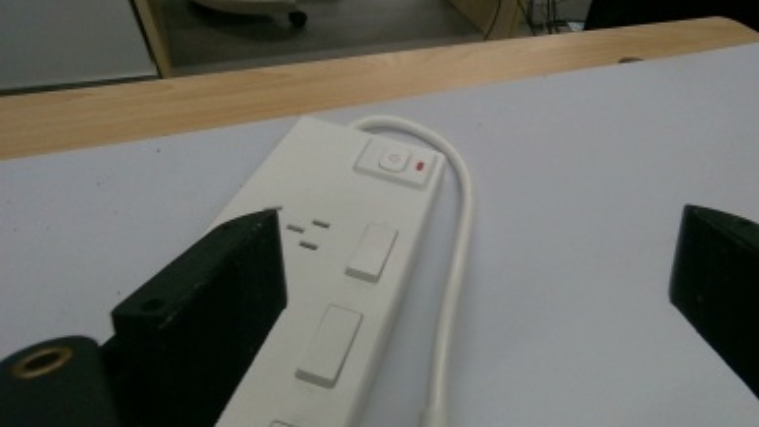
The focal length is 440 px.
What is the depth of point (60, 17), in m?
1.04
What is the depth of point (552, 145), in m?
0.30
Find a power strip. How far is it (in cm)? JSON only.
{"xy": [348, 181], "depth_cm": 21.6}
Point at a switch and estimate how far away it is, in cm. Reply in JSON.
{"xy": [322, 364], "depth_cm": 15.1}
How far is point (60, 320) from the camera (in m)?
0.17
